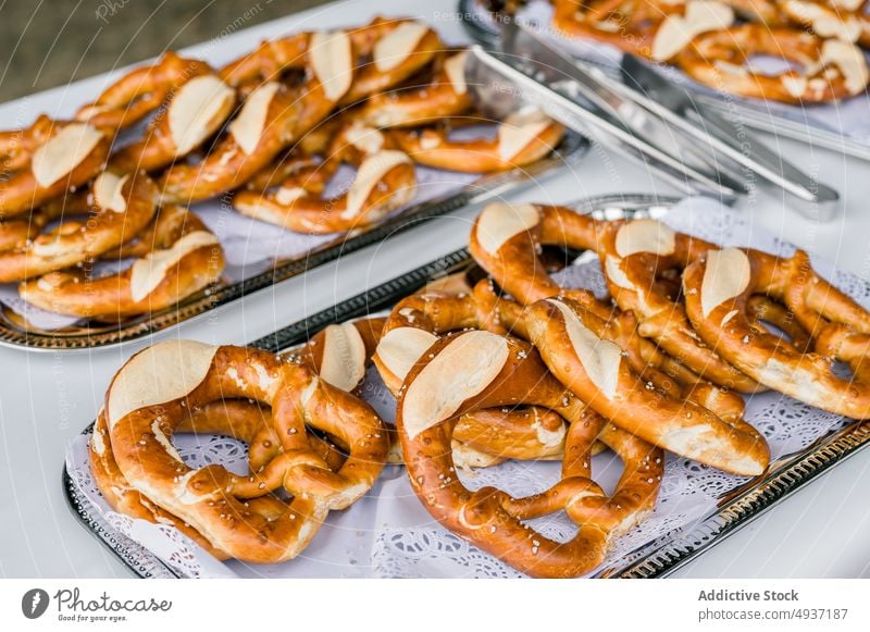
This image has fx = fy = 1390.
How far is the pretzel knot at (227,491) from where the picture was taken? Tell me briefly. Its depth is about 554 mm.
